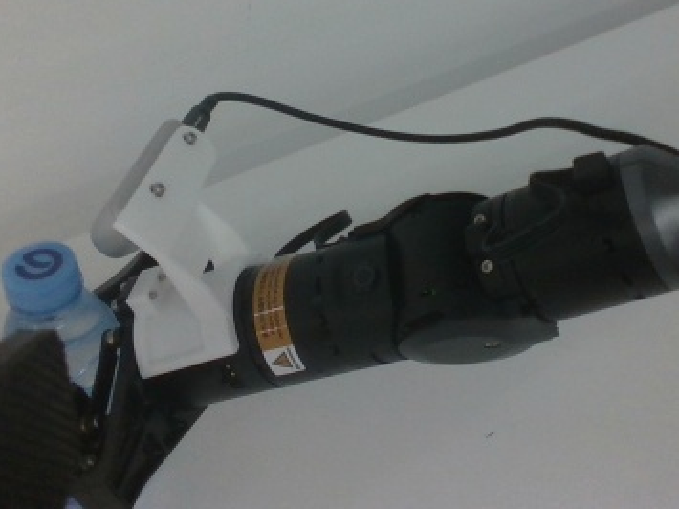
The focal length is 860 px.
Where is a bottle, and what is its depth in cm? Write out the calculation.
Position in the image: (54, 305)
Edges: (3, 267), (101, 337)
Apparent span = sqrt((101 - 3)^2 + (337 - 267)^2) = 120 px
Physical span ≈ 5.5 cm
Distance = focal length * physical span / apparent span = 860 * 5.5 / 120 = 39.4 cm
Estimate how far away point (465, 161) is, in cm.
70.3
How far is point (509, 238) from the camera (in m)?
0.343
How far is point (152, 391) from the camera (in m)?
0.401
